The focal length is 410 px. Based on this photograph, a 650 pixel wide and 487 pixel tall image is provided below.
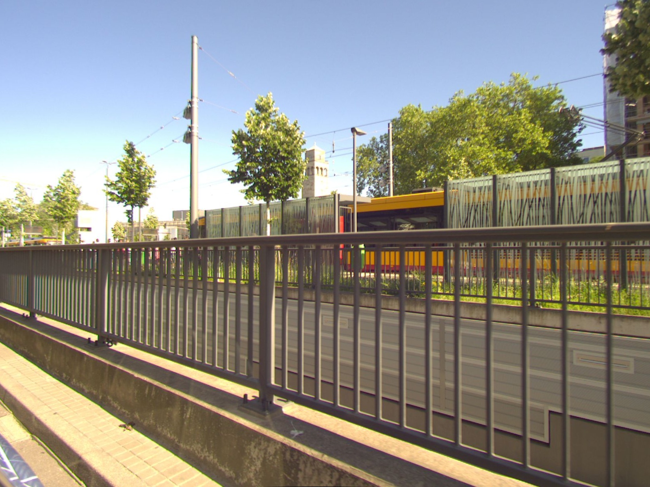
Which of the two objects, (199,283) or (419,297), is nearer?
(419,297)

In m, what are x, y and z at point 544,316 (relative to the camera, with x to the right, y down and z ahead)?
(3.46, 1.12, 6.46)

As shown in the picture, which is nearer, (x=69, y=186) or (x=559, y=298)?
(x=559, y=298)

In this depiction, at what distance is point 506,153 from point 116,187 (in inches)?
1224

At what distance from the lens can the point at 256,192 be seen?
42.9 ft

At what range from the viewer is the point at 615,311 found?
6.50 m

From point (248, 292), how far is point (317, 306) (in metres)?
2.64

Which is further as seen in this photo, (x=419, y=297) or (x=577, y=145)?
(x=577, y=145)

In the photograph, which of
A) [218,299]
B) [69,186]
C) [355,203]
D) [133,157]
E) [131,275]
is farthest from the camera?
[69,186]

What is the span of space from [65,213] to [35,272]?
23.8 m

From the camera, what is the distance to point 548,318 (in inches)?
254

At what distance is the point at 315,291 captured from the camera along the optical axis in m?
9.55

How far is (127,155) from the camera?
19.4 metres

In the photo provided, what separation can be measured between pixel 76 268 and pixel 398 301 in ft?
18.8

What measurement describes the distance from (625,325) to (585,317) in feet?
1.56

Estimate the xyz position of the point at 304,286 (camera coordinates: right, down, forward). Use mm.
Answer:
(-544, 1101, 10569)

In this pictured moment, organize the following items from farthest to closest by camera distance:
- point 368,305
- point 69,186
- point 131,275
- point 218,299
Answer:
point 69,186 > point 218,299 > point 368,305 > point 131,275

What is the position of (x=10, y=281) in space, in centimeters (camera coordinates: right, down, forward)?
(-488, 57, 622)

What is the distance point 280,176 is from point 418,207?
206 inches

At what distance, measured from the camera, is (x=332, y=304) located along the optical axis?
30.2 feet

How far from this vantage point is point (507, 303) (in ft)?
24.1

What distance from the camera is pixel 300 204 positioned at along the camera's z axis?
13724mm

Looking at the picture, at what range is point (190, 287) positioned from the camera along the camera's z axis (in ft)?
43.1
